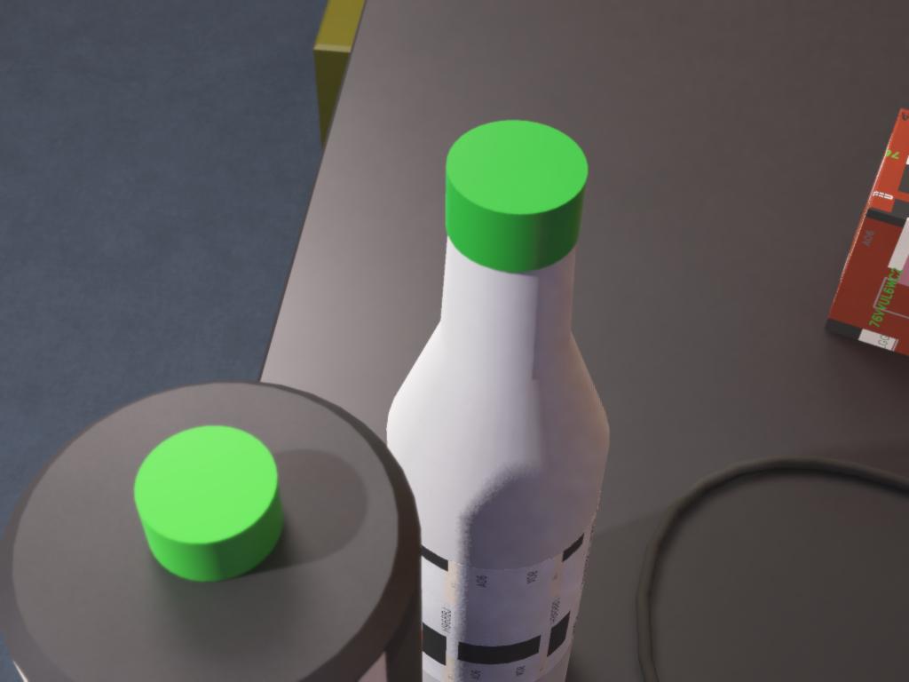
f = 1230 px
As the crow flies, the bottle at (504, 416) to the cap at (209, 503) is 107mm.
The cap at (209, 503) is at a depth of 203mm.
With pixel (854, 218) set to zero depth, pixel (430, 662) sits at -206mm.
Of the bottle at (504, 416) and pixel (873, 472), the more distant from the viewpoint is pixel (873, 472).
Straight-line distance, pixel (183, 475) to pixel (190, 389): 31mm.
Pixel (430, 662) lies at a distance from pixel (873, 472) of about 207mm.
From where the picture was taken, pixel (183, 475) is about 206mm away.
